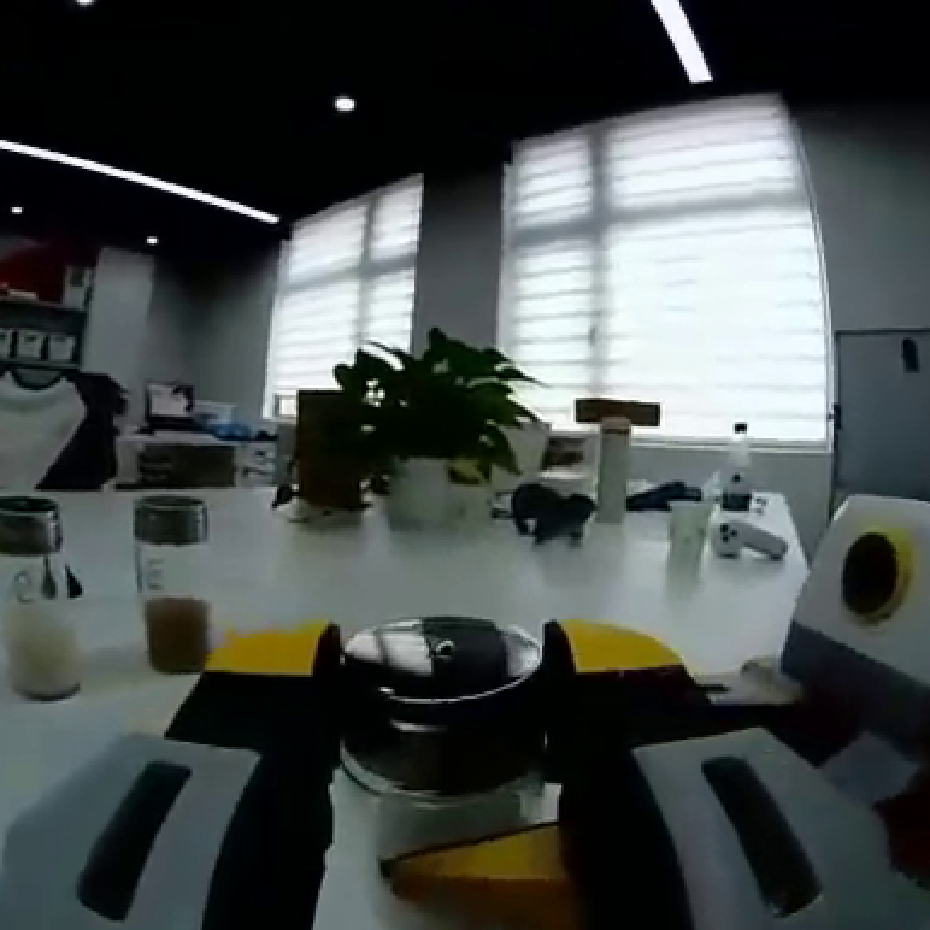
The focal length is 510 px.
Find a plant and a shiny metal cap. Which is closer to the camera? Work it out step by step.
Plant: at (444, 401), depth ≈ 90.1 cm
Shiny metal cap: at (167, 516), depth ≈ 29.1 cm
Comparison: 29.1 < 90.1
Answer: shiny metal cap
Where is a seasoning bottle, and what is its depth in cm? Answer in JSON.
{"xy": [27, 564], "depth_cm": 20.1}
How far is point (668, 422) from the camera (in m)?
2.164
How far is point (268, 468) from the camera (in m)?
2.669
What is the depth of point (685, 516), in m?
0.696
